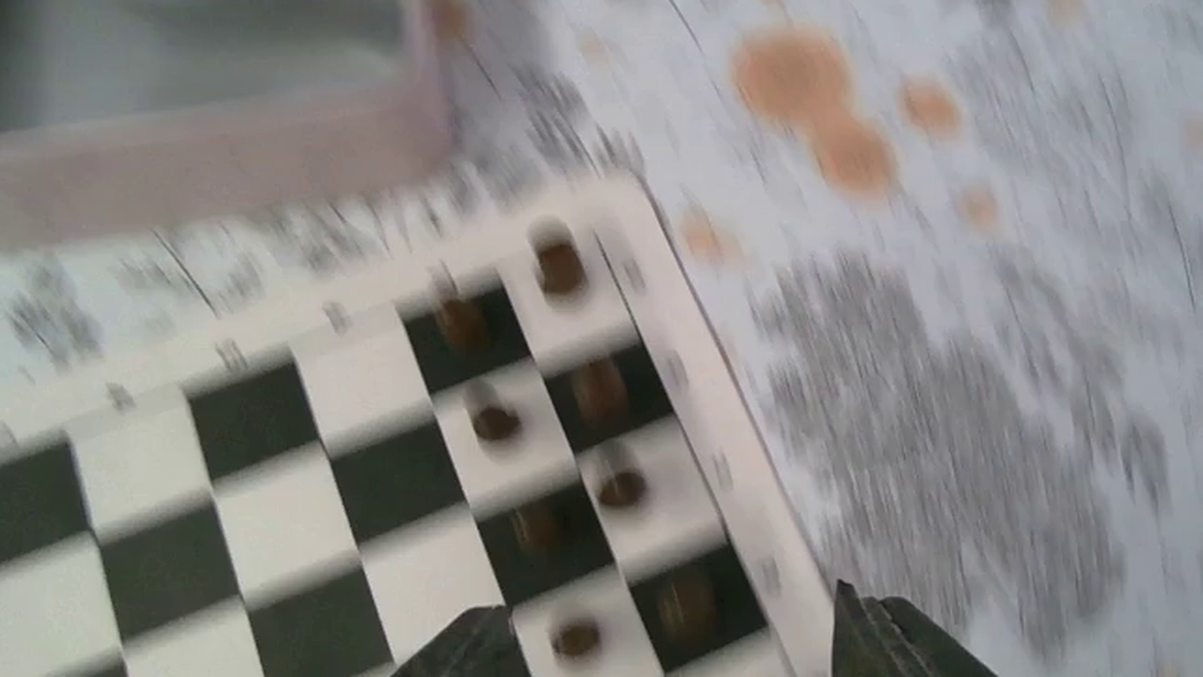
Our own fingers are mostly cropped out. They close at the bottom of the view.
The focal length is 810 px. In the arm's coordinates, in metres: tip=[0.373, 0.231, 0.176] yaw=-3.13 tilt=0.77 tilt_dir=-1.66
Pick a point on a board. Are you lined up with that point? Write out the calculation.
Board: at (195, 528)
Going straight down, the gripper lands at: (645, 639)
Offset right in the image ≈ -0.144 m
Offset up in the image ≈ 0.032 m
Image right, in the arm's axes = (cos(yaw), sin(yaw)) = (cos(-3.13), sin(-3.13)) = (-1.000, -0.012)
Image up, in the arm's axes = (-sin(yaw), cos(yaw)) = (0.012, -1.000)
Move = offset right · image right + offset up · image up = -0.144 · (-1.000, -0.012) + 0.032 · (0.012, -1.000) = (0.144, -0.030) m
Target = tip + move = (0.373, 0.231) + (0.144, -0.030) = (0.517, 0.201) m
Distance to move = √(0.144² + (-0.030)²) = 0.147 m
Lined up (within 0.02 m)? 0.147 ≥ 0.02, so no
